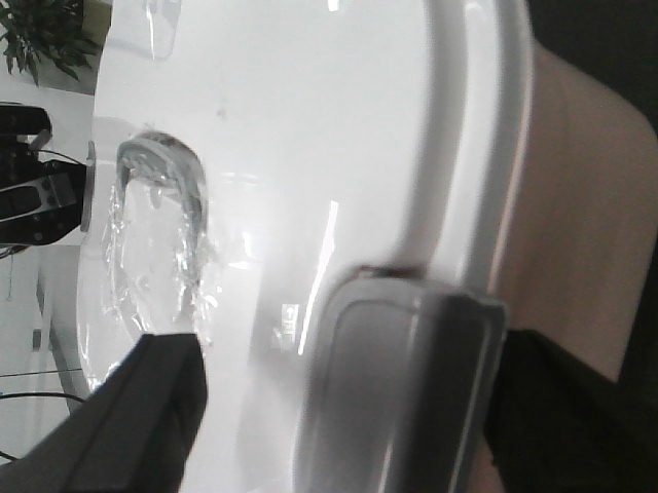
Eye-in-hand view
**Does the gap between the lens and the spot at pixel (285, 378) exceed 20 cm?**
no

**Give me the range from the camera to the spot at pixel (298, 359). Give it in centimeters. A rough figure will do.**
Maybe 11 cm.

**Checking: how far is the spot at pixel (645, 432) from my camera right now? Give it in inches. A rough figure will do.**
Maybe 3 in.

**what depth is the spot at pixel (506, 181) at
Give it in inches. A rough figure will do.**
Estimated at 3 in.

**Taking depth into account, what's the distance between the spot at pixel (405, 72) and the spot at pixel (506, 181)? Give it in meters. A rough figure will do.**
approx 0.03 m

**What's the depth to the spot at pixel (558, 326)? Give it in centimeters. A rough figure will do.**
Maybe 12 cm.

